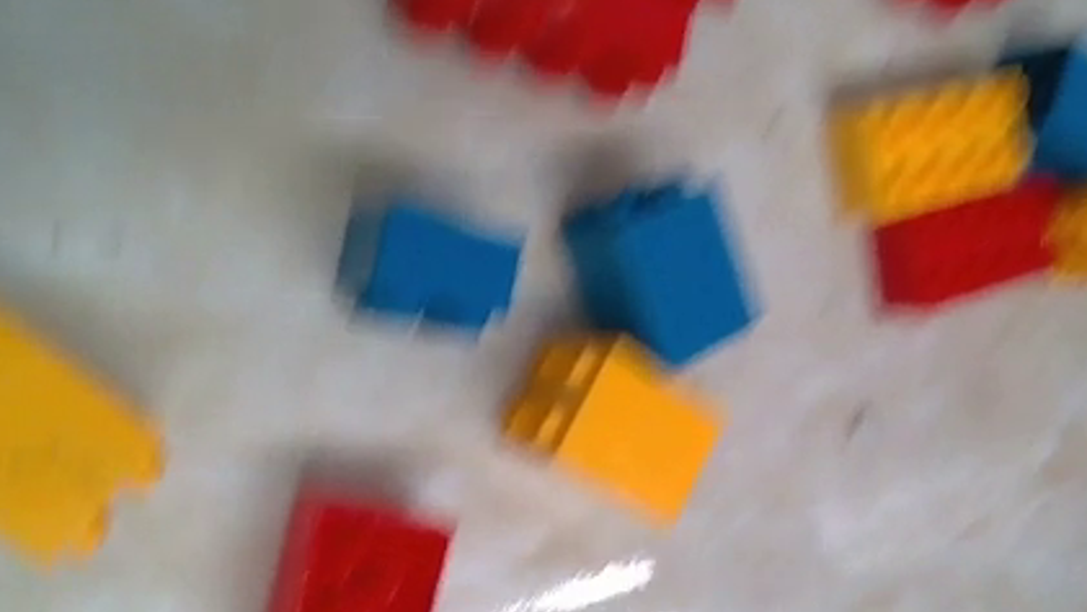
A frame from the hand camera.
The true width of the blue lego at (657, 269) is 4.0 centimetres.
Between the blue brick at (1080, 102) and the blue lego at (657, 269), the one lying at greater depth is the blue brick.
